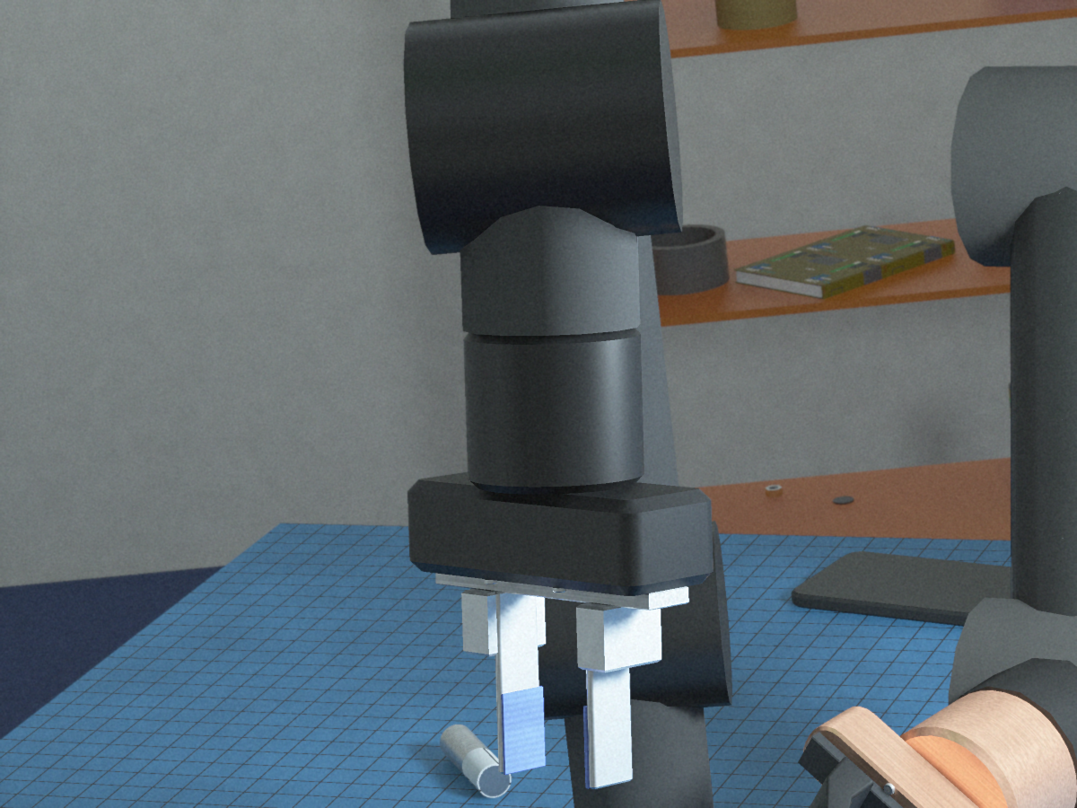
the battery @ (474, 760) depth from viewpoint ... 7 ft
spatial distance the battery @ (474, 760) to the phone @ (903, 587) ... 1 ft
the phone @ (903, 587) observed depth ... 7 ft
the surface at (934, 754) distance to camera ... 6 ft
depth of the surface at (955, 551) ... 8 ft
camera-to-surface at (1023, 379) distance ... 6 ft
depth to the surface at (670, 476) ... 6 ft
